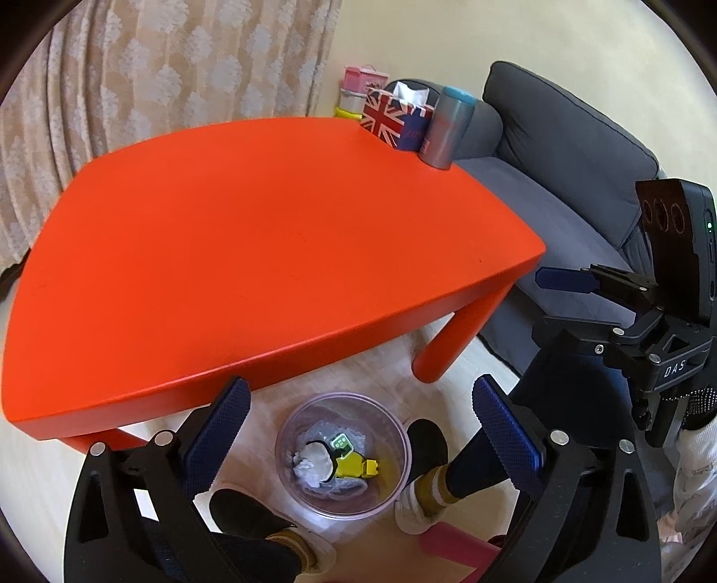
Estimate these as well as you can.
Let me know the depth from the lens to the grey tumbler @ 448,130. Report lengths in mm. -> About 390 mm.
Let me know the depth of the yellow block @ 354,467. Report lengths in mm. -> About 481 mm.
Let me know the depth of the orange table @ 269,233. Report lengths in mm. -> About 238 mm.
